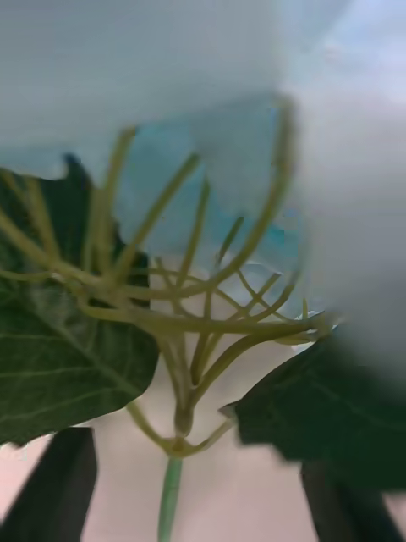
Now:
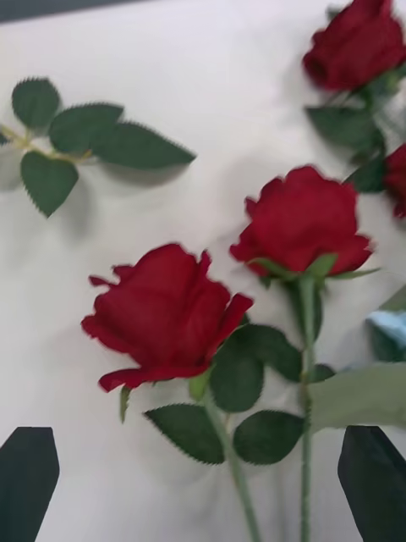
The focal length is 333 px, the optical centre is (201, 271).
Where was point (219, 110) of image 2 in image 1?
out of view
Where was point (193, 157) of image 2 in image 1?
out of view
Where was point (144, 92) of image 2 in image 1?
out of view
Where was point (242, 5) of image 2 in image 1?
out of view
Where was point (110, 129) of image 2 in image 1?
out of view
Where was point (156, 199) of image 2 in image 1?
out of view
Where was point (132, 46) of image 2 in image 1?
out of view
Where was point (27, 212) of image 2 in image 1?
out of view
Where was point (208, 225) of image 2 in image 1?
out of view
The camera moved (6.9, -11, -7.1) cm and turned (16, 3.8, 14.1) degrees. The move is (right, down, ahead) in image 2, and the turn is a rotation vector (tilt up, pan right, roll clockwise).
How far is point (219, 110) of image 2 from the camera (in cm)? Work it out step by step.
In image 1: out of view, so can't triangulate
Depth ≈ 27.3 cm
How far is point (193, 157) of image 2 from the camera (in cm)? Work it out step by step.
In image 1: out of view, so can't triangulate
Depth ≈ 25.5 cm
